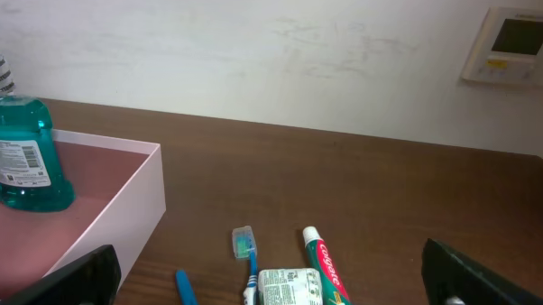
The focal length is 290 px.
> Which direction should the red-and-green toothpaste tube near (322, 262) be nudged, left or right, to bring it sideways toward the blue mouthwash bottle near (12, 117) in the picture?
left
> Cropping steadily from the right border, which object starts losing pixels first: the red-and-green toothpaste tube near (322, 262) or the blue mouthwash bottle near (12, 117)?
the red-and-green toothpaste tube
